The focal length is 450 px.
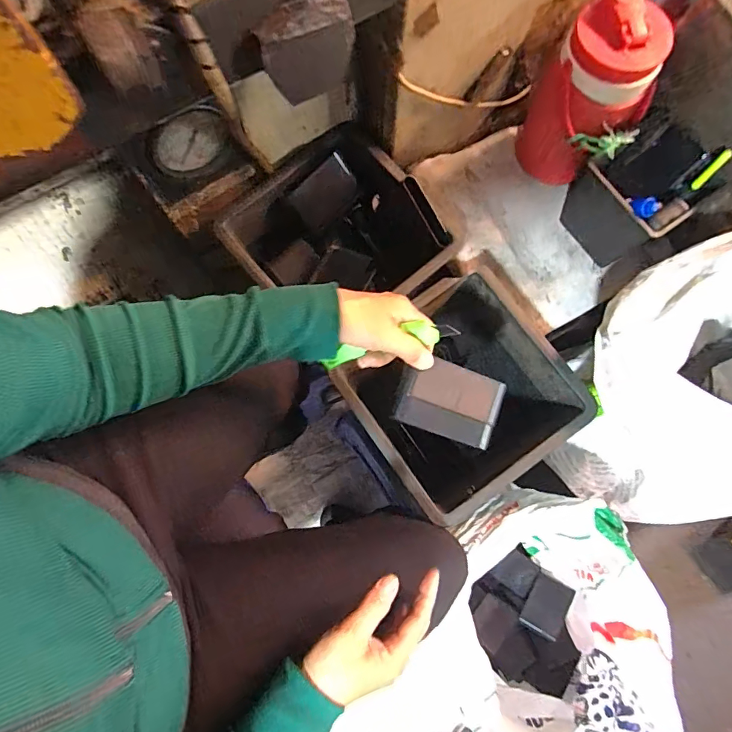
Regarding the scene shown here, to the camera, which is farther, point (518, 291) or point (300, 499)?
point (300, 499)

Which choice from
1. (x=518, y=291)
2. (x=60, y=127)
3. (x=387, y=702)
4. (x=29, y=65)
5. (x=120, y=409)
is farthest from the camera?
(x=387, y=702)

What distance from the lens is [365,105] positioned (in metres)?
0.629

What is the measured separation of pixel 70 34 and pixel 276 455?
847mm

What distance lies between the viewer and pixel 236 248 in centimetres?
64.1

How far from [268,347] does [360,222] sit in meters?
0.375

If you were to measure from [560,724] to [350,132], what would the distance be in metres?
0.989

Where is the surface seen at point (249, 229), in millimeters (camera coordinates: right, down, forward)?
(-175, -205, 676)

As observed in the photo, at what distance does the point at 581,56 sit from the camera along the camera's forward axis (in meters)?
0.542

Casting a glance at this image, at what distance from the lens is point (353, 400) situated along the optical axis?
1.909ft

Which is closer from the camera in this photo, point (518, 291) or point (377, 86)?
point (377, 86)

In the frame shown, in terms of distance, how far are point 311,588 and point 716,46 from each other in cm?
75.5

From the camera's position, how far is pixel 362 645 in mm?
349

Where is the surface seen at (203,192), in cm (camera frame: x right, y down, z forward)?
(-22.9, -24.3, 63.5)

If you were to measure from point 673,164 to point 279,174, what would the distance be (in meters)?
0.527

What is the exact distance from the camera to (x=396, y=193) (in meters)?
0.679

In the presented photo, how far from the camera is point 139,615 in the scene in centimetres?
32.5

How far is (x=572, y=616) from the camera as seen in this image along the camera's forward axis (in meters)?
0.869

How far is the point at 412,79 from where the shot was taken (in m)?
0.554

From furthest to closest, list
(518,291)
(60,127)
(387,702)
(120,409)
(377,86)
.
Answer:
(387,702), (518,291), (377,86), (120,409), (60,127)

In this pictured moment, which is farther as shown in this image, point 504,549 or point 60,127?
point 504,549

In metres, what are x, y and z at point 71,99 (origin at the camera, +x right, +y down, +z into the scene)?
(-0.208, -0.187, 0.318)

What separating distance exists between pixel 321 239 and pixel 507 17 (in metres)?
0.358
